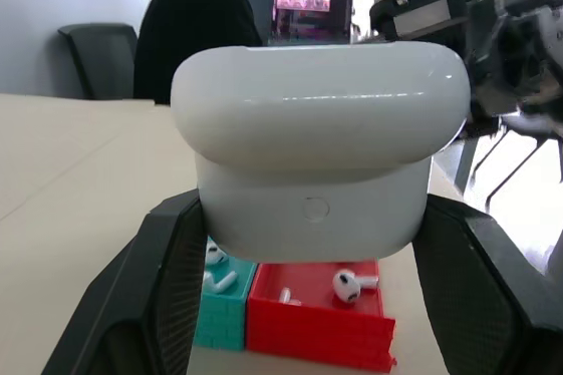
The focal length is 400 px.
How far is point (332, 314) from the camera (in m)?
0.208
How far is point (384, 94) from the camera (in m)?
0.071
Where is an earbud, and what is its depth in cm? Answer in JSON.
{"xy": [346, 284], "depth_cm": 25.2}
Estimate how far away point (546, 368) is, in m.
0.061
